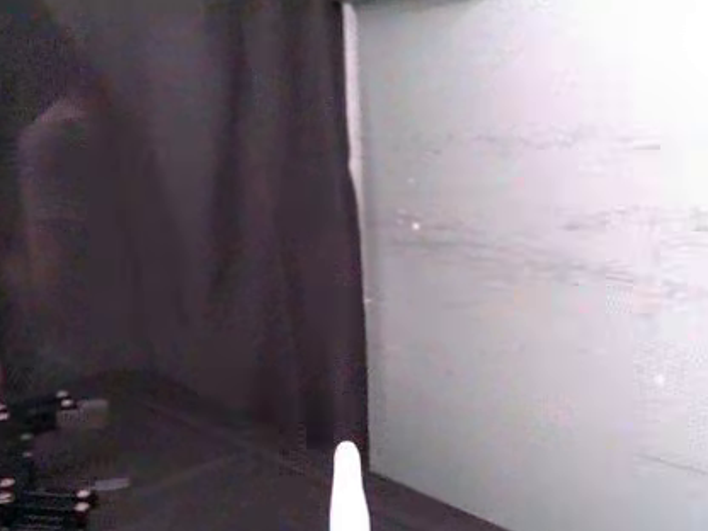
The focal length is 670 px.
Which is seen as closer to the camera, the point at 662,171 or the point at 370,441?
the point at 662,171

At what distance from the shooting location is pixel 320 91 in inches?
36.12

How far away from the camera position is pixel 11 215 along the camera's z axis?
2.587ft

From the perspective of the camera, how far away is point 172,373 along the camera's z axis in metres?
0.927

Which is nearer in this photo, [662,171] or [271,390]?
[662,171]

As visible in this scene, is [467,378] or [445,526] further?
[467,378]

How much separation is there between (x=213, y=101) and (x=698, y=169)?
1.866 feet

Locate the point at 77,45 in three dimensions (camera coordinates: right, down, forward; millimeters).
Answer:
(-331, -264, 796)

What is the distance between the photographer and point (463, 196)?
0.855 metres

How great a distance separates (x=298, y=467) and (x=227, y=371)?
372 mm

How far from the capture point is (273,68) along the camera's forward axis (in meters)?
0.900

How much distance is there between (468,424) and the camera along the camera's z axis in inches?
35.39

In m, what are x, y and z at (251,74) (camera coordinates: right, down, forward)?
(-0.136, -0.251, 0.894)

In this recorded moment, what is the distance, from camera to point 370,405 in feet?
3.358

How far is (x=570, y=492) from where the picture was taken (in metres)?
0.806

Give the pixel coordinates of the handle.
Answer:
(348, 521)

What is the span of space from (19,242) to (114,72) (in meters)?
0.241

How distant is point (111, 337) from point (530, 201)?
1.850 feet
